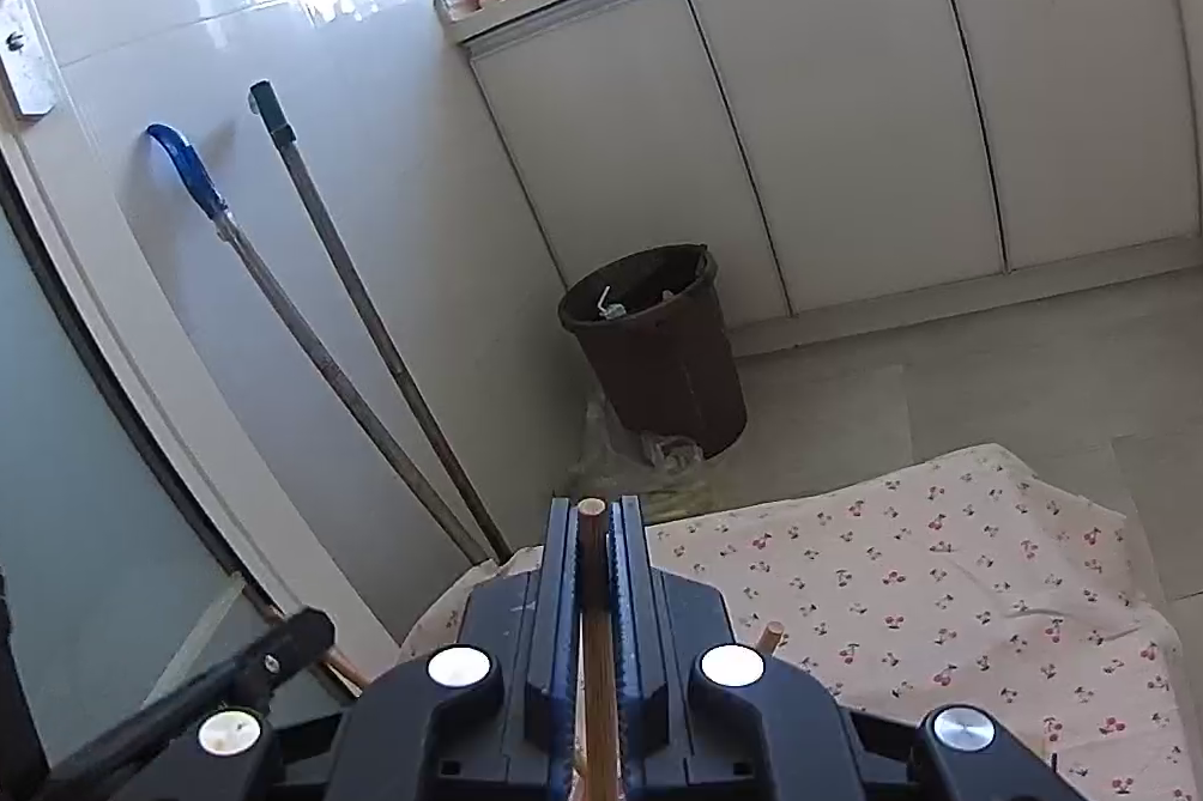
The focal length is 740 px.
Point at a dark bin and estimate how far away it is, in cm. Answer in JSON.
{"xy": [665, 364], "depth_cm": 110.3}
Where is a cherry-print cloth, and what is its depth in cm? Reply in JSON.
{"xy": [944, 580], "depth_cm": 49.4}
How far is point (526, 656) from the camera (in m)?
0.084
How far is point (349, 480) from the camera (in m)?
0.798
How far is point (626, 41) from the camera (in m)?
1.133
